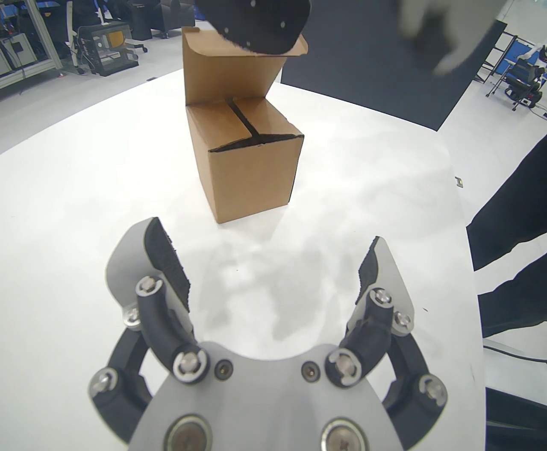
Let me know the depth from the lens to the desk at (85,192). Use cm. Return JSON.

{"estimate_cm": 22}

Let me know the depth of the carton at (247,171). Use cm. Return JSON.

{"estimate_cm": 17}

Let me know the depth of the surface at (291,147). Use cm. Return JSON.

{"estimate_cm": 17}

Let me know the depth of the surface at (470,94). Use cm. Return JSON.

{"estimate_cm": 320}

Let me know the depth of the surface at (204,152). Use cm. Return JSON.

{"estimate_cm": 16}

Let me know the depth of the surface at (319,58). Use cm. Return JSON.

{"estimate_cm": 84}

